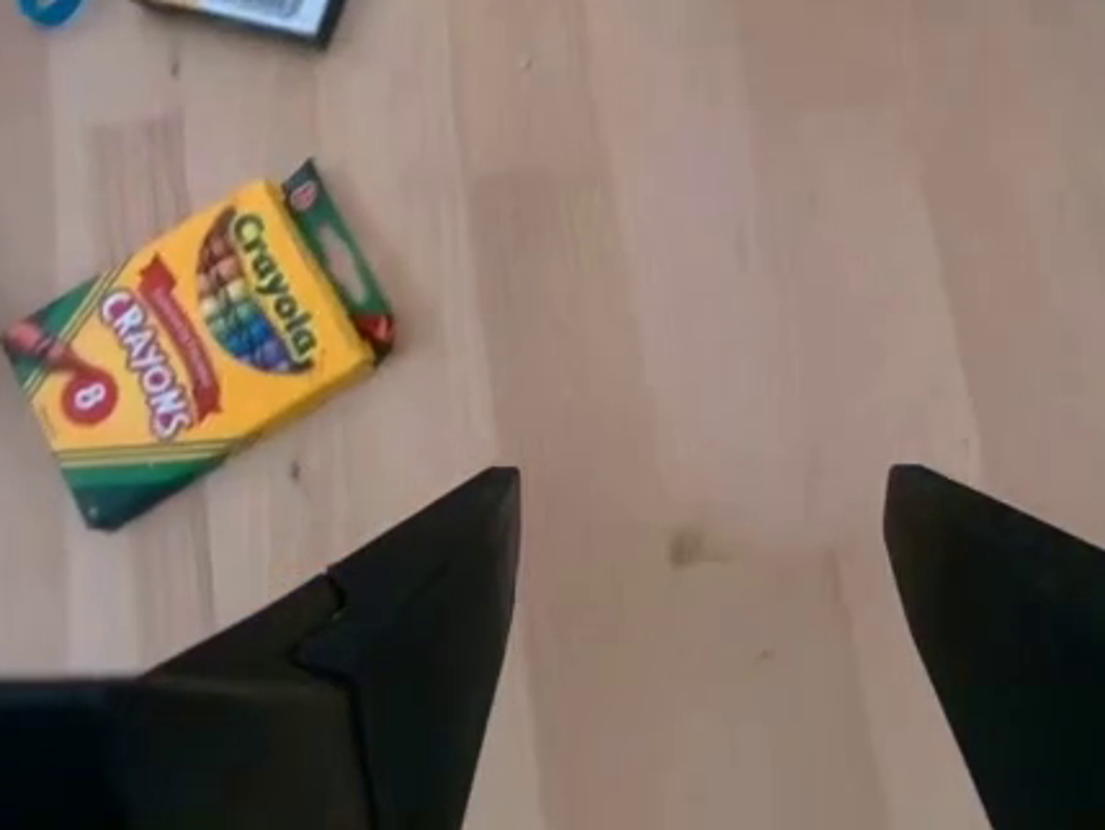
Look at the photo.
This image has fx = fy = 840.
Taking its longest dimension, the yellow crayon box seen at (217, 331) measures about four inches.
